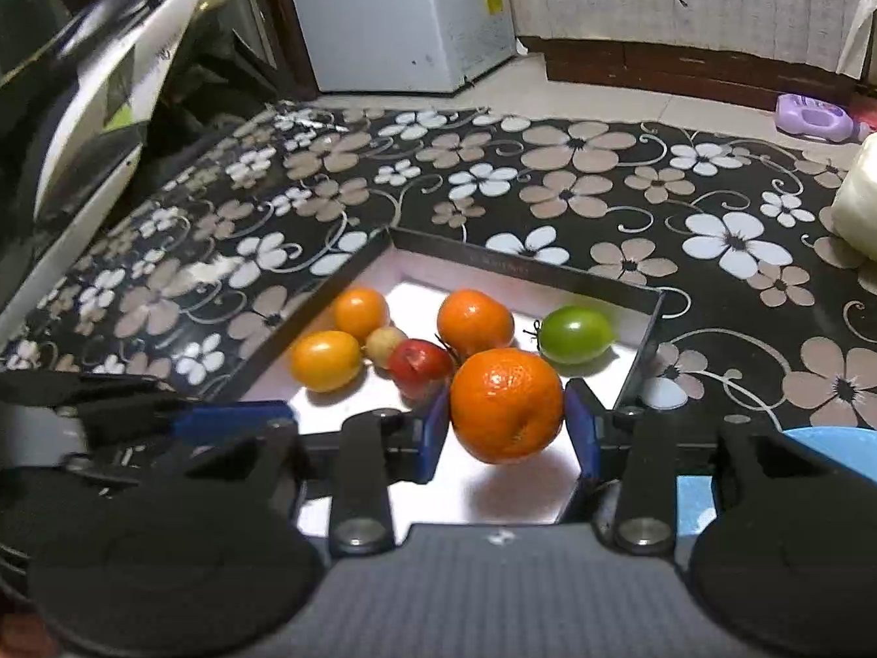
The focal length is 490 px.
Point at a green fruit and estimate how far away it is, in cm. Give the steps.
Position in the image: (574, 335)
Opposite edges: (537, 335), (614, 335)
Apparent span = 614 - 537 = 77 px
Real span ≈ 3.8 cm
Depth = focal length * real span / apparent span = 490 * 3.8 / 77 = 24.2 cm
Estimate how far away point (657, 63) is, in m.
1.531
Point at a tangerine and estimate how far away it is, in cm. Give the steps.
Position in the image: (476, 323)
Opposite edges: (438, 332), (507, 310)
Apparent span = sqrt((507 - 438)^2 + (332 - 310)^2) = 72 px
Real span ≈ 3.7 cm
Depth = focal length * real span / apparent span = 490 * 3.7 / 72 = 25.2 cm
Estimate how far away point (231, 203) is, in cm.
45.6
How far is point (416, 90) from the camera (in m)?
1.856
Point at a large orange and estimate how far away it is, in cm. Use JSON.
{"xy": [504, 397], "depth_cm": 13.5}
